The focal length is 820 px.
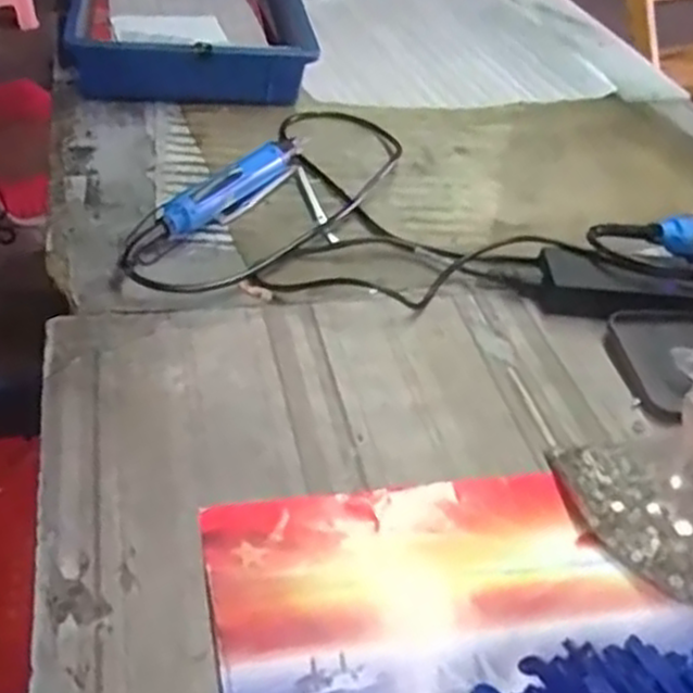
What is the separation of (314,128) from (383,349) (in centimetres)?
35.7

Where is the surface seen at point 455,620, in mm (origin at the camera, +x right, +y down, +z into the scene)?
(62, 158, 519)

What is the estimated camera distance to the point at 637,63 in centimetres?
114.5

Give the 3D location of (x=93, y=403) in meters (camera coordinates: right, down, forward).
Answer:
(-0.184, 0.041, 0.593)

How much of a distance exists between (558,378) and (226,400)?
10.81 inches

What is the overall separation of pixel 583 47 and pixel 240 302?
763mm

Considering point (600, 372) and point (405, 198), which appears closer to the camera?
point (600, 372)

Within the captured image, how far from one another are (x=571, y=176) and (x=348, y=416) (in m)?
0.446

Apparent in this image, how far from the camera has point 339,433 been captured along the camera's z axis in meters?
0.604

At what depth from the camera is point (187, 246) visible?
0.736 m

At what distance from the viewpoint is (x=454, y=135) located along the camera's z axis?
37.58 inches

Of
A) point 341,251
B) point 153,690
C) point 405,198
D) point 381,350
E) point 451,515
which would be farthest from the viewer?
point 405,198

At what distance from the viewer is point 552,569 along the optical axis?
21.98 inches

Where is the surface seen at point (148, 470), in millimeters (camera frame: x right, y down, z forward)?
(-134, 83, 560)

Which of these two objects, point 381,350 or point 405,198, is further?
point 405,198

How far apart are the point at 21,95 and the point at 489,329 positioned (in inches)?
37.89

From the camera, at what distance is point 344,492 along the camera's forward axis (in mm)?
573

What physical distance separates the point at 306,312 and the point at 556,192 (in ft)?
1.136

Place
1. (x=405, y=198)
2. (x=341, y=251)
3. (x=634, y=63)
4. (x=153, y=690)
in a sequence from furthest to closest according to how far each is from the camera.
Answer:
(x=634, y=63) > (x=405, y=198) > (x=341, y=251) > (x=153, y=690)

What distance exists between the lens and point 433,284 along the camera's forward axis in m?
0.742

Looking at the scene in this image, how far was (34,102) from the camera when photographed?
4.279 ft

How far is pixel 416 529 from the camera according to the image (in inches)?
22.08

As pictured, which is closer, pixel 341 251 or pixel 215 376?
pixel 215 376
